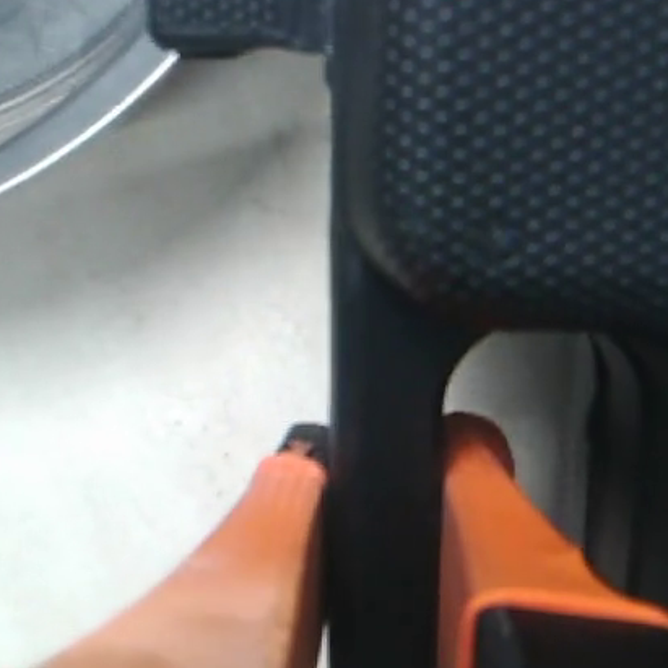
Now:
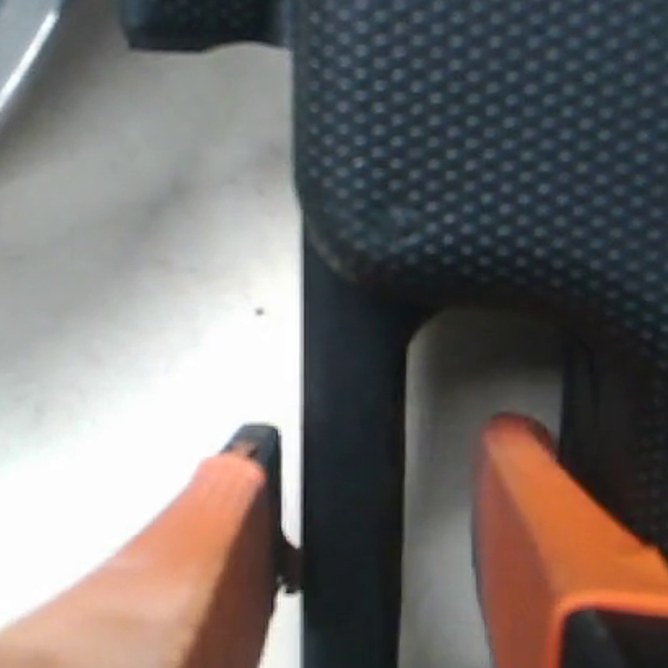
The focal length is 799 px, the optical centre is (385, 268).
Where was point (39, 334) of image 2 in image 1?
[147, 255]
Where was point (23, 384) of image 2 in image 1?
[128, 298]
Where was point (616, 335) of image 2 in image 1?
moved
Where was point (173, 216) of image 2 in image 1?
[271, 163]
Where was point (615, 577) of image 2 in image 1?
on the gripper
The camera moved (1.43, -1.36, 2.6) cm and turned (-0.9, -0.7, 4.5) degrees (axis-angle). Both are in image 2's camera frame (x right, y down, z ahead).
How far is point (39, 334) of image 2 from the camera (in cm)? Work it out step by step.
In image 1: (147, 255)
Lens distortion: small
With the camera's turn undone = (147, 255) rotated by (0.9, 0.7, -4.5) degrees = (157, 261)
Disparity in x = 157 - 39 = 118 px
Pixels from centre = 157 - 385 = -228 px
Depth = (focal length × move right - pixels from centre × move ahead) / disparity = (799 × 1.43 - (-228) × 2.6) / 118 = (1142.57 - (-592.8)) / 118 = 1735.37 / 118 = 14.7 cm
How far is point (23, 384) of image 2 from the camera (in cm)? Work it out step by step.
In image 1: (128, 298)
Lens distortion: small
With the camera's turn undone = (128, 298) rotated by (0.9, 0.7, -4.5) degrees = (142, 305)
Disparity in x = 142 - 23 = 119 px
Pixels from centre = 142 - 385 = -243 px
Depth = (focal length × move right - pixels from centre × move ahead) / disparity = (799 × 1.43 - (-243) × 2.6) / 119 = (1142.57 - (-631.8)) / 119 = 1774.37 / 119 = 14.9 cm
